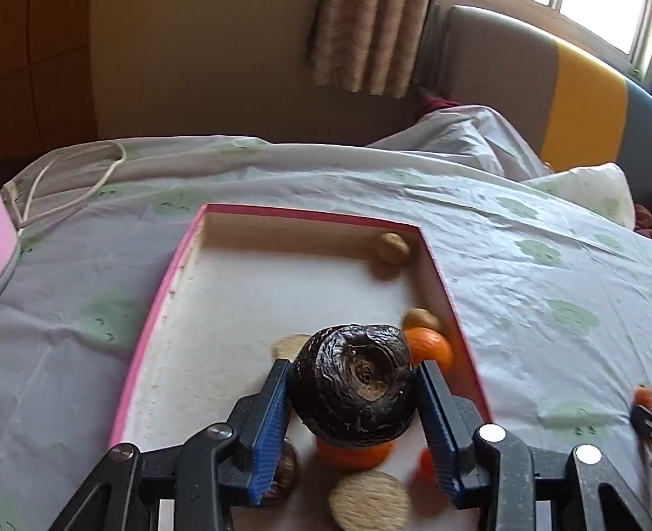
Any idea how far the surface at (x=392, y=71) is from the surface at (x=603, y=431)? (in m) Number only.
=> 1.044
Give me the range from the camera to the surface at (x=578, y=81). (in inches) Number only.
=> 31.2
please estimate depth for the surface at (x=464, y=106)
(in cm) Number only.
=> 72.0
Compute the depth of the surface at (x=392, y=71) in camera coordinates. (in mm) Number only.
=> 912
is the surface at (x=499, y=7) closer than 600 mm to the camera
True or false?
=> False.
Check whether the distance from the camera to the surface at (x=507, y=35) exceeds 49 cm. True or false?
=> True.
